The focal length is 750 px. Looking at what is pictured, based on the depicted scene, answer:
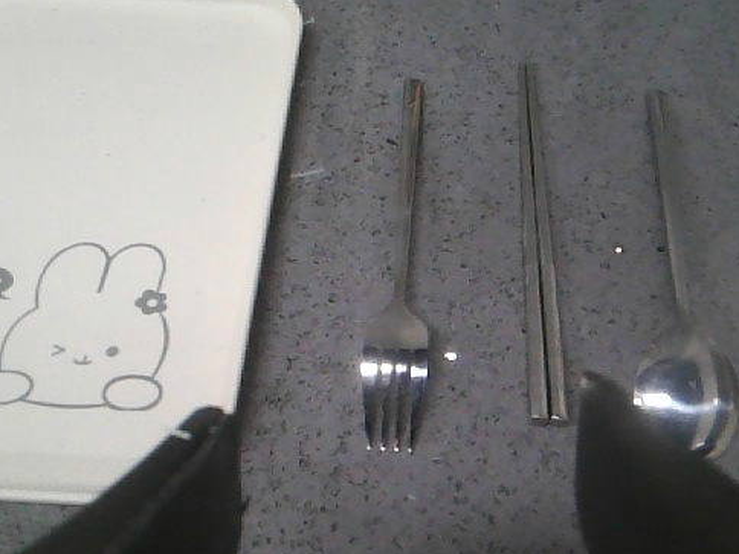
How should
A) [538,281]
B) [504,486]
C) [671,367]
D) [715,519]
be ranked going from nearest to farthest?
[715,519] → [504,486] → [671,367] → [538,281]

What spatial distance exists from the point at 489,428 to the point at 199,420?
0.577ft

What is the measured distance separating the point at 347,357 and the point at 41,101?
0.20 meters

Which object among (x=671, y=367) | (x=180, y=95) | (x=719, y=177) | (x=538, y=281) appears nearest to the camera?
(x=671, y=367)

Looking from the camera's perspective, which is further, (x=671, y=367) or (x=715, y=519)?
(x=671, y=367)

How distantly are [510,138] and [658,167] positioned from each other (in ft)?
0.22

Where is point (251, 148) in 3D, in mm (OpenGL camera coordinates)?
(-53, 58, -338)

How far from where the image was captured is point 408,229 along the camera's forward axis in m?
0.31

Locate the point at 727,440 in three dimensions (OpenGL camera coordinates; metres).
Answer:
(0.126, -0.057, -0.263)

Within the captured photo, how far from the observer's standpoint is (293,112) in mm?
353

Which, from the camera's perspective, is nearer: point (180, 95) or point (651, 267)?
point (651, 267)

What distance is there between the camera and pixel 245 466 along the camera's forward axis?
0.26m

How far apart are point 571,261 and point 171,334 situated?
0.526 feet

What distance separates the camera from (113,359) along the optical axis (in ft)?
0.92

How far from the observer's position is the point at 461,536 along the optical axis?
0.811 ft

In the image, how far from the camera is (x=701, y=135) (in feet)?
1.13

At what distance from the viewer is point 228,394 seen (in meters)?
0.27

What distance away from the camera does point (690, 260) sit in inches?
12.00

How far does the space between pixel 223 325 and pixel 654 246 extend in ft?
0.58

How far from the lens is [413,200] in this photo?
12.71 inches

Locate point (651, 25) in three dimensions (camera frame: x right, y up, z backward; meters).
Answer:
(0.148, 0.132, -0.386)

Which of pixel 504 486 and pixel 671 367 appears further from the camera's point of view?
pixel 671 367

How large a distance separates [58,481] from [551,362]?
17.5cm
